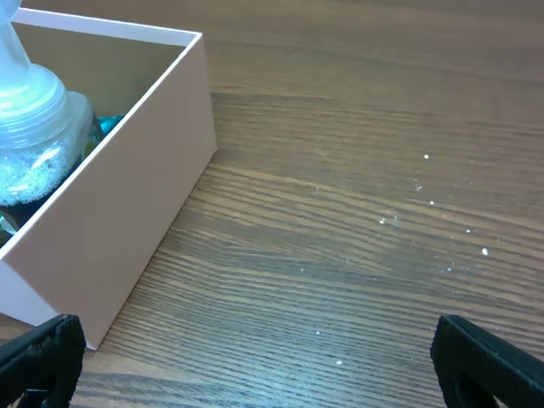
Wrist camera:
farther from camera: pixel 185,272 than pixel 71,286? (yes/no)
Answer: Yes.
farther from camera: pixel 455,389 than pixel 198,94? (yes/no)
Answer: No.
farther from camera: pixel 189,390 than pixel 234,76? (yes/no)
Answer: No.
